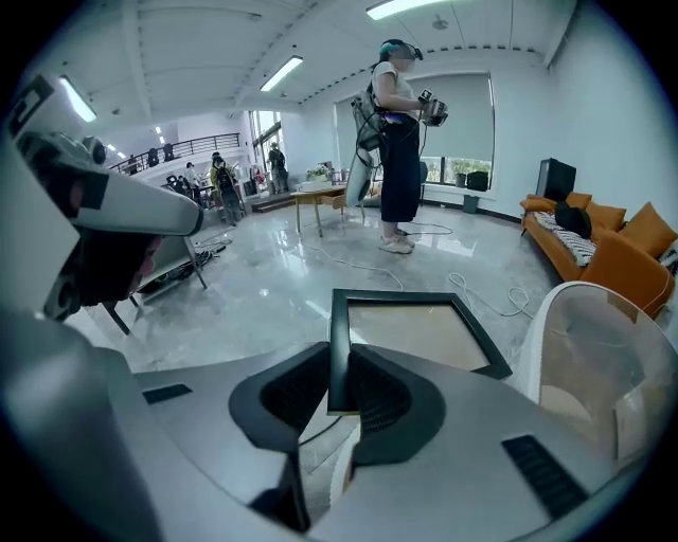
> Can the camera see the floor right now? Write 1 for yes and 0 for no.
1
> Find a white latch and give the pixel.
No white latch in view, so I can't say.
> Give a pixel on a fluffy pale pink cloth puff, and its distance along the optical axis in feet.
I can't find the fluffy pale pink cloth puff in this picture.
